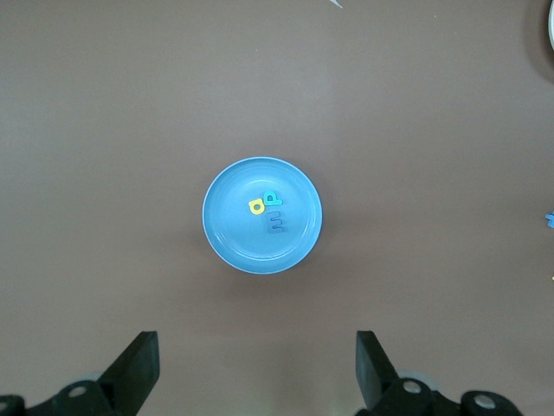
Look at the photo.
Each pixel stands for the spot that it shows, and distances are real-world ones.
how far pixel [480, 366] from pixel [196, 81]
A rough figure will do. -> That's roughly 0.72 m.
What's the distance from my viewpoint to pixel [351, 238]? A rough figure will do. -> About 0.58 m.
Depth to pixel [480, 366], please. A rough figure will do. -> Pixel [480, 366] sits about 0.63 m away.
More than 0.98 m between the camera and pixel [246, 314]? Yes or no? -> no
